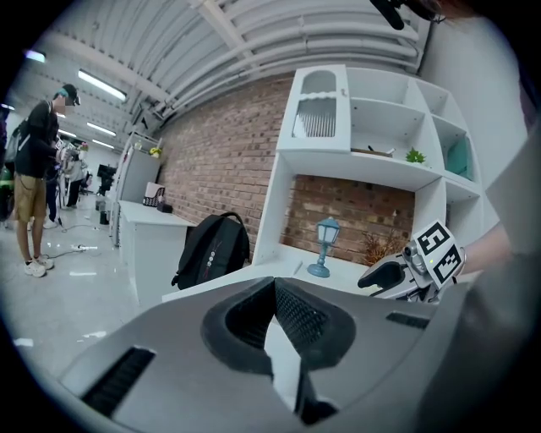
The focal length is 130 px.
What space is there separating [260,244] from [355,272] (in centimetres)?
48.0

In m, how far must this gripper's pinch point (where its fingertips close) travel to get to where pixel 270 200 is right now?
0.432

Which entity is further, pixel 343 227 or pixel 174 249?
pixel 174 249

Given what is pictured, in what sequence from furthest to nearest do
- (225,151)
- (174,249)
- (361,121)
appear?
(225,151) > (174,249) > (361,121)

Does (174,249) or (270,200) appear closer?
(270,200)

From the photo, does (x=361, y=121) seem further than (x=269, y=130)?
No

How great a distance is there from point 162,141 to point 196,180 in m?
2.004

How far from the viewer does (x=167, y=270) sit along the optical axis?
0.860 m

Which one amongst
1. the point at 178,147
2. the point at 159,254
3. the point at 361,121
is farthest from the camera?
the point at 178,147

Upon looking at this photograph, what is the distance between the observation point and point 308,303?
63 mm

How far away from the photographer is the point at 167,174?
5.126ft

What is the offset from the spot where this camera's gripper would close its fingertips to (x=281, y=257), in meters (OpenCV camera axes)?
(0.044, 0.188, 0.590)

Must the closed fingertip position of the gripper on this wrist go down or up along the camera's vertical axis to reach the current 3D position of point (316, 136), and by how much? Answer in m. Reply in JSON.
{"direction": "up", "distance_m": 0.369}

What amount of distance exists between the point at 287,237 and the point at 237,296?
725 mm

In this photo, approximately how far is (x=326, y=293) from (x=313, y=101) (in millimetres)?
735

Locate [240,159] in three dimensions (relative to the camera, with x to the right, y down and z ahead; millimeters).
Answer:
(-262, -465, 1001)

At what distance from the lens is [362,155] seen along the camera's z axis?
0.385 meters

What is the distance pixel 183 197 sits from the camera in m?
1.286

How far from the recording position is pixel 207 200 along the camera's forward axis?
43.54 inches

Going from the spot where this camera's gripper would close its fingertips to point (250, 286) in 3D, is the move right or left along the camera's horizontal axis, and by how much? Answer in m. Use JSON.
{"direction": "left", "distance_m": 0.025}

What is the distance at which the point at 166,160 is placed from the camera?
165.9 cm

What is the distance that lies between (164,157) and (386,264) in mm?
2847

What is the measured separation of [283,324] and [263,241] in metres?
0.463

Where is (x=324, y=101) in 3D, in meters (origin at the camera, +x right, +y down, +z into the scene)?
(0.242, -0.529, 0.450)

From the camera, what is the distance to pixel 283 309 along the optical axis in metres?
0.085

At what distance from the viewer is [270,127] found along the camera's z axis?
0.923 m

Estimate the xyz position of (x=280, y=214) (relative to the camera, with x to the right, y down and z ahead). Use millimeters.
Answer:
(43, -3, 661)
